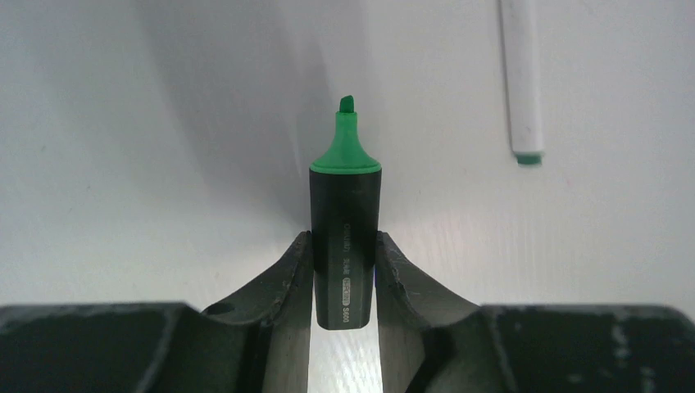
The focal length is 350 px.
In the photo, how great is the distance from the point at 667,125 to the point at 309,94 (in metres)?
0.169

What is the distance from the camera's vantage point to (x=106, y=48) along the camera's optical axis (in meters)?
0.126

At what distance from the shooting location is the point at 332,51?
13.7cm

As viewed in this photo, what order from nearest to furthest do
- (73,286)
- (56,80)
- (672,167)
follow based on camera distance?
(56,80) < (73,286) < (672,167)

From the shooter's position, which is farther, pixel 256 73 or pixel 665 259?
pixel 665 259

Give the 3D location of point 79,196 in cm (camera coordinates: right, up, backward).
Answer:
(-10.9, 0.0, -14.0)

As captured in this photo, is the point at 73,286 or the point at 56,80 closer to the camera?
the point at 56,80

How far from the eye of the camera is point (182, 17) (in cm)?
12.7

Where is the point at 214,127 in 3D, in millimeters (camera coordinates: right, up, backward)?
(-54, 28, -139)

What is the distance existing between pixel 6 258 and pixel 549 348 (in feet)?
0.640

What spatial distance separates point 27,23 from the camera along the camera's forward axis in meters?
0.121

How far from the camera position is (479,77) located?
147 mm

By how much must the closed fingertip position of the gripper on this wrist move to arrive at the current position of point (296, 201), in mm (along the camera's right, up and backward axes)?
(-21, 16, -3)

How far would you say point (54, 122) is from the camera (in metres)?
0.131

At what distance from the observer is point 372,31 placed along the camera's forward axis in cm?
13.6

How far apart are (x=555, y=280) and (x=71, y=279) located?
0.230 metres

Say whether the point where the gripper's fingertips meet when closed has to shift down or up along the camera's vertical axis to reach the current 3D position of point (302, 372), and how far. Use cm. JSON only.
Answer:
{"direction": "down", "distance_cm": 3.3}

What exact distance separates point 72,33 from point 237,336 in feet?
0.453

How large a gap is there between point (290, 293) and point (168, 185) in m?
0.089

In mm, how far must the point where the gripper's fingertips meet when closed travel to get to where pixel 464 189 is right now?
60

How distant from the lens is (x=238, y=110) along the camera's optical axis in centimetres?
13.9

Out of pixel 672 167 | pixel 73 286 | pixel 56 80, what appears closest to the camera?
pixel 56 80

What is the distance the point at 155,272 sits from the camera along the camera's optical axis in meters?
0.154

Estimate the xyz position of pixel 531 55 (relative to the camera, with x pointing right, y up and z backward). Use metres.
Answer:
(0.074, 0.058, -0.141)

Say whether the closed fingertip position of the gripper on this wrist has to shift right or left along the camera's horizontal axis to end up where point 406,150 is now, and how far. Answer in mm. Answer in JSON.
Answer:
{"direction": "right", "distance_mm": 26}

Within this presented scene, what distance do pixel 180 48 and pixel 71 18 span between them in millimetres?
36
